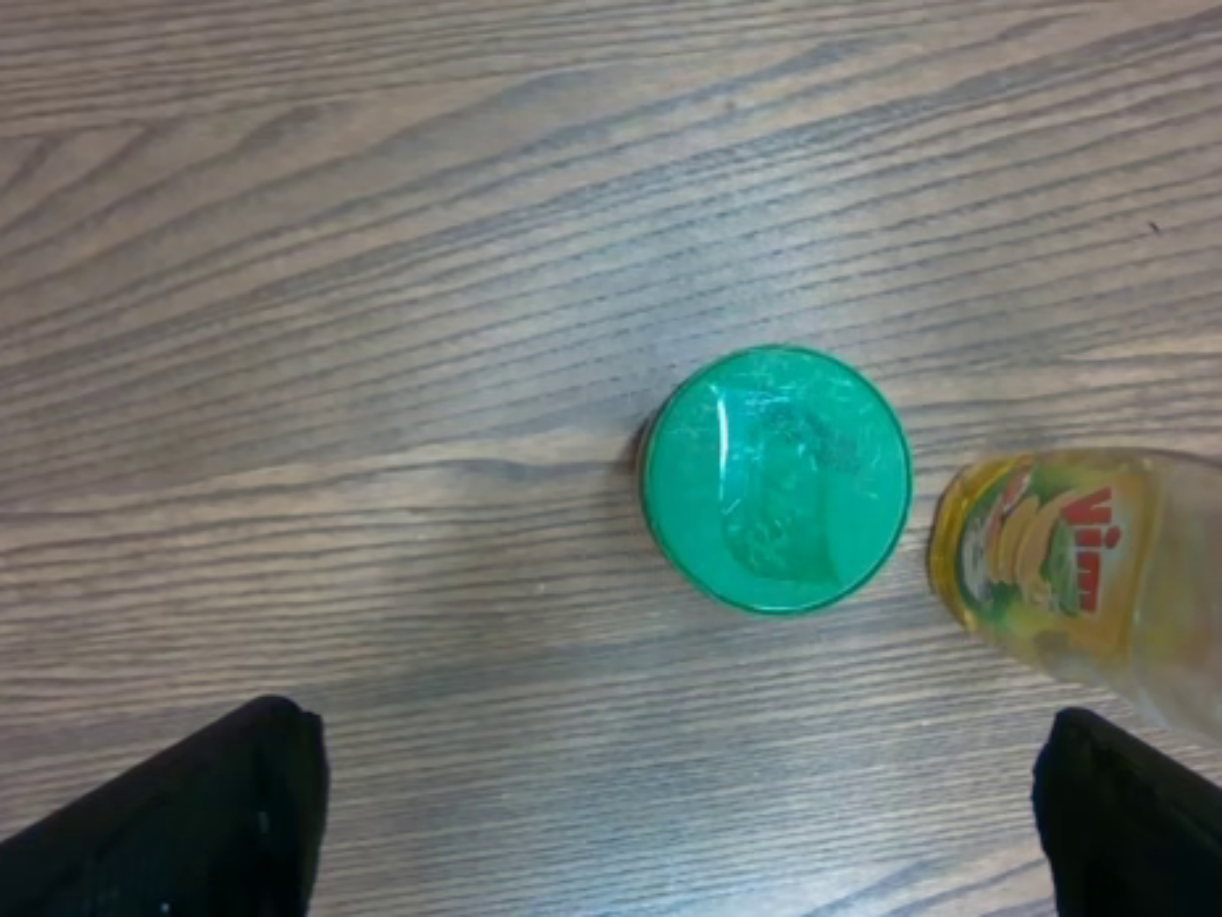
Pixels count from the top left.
What's the depth to the green-lidded container at [771, 466]? Measure in millimetres. Answer in a sentence.
That's 205 mm.

Does a 160 mm opening suffice to grasp the green-lidded container at [771, 466] across its width?
yes

